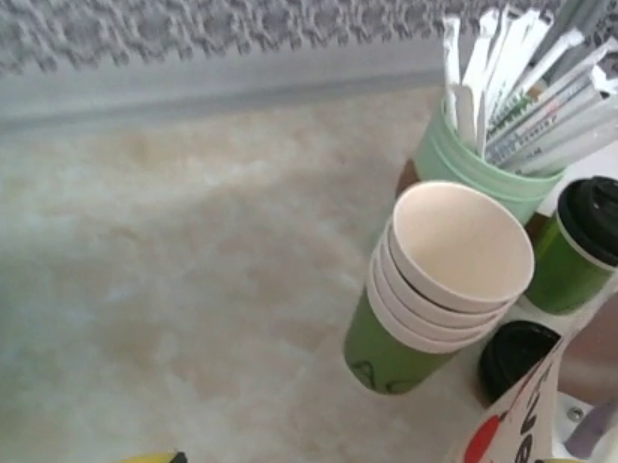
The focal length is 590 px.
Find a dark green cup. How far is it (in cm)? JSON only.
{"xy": [581, 246], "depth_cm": 44.9}
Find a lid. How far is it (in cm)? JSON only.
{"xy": [597, 209], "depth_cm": 45.2}
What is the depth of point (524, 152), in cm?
44.5
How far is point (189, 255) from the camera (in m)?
0.46
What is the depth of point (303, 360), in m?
0.44
